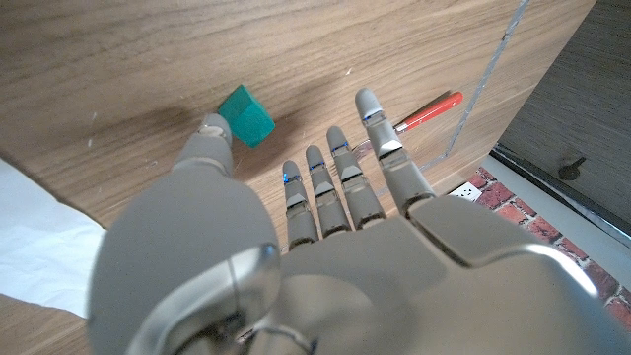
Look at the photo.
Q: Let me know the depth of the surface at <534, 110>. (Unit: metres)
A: 1.079 metres.
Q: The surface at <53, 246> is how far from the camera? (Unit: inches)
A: 6.4 inches.
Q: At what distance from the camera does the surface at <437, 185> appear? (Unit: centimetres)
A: 53.1 centimetres.
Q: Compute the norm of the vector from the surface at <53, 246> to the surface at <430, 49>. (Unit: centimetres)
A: 36.9 centimetres.
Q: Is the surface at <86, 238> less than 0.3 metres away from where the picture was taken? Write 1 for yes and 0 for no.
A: 1
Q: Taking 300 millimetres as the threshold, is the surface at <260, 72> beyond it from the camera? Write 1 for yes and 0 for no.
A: 0
